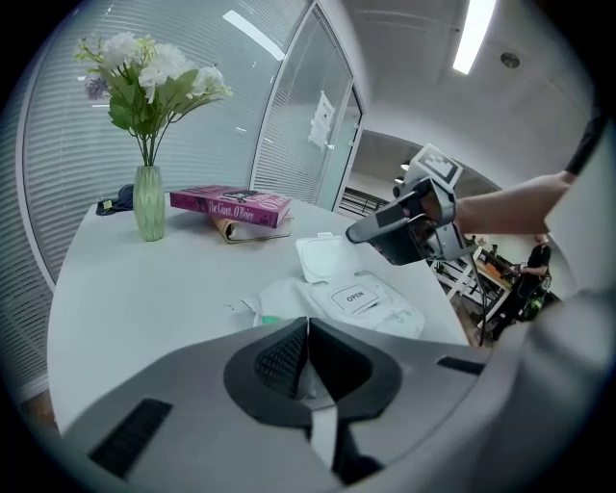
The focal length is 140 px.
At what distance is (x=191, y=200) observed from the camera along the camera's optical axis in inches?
9.10

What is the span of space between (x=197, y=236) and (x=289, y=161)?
1052mm

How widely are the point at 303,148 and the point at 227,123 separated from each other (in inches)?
29.18

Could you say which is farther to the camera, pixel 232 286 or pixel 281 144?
pixel 281 144

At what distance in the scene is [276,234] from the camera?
32.6 cm

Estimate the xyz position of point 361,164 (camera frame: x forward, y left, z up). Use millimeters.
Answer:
(3317, -1408, 2125)

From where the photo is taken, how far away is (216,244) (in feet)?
0.789

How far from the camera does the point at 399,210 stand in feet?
0.520

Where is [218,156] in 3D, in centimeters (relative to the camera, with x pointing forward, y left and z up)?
(58.6, 43.8, 44.7)

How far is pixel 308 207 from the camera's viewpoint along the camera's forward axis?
0.769 m

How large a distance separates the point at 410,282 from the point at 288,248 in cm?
29.3

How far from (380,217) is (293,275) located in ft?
0.492

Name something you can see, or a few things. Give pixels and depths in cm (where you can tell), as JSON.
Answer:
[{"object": "lid", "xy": [322, 258]}, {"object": "pack", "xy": [367, 303], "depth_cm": 13.3}]

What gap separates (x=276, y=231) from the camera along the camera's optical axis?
1.060ft

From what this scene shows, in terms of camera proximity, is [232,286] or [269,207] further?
[269,207]

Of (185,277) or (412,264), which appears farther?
(412,264)

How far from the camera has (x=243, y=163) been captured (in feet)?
2.407

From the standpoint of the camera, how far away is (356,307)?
13.0cm
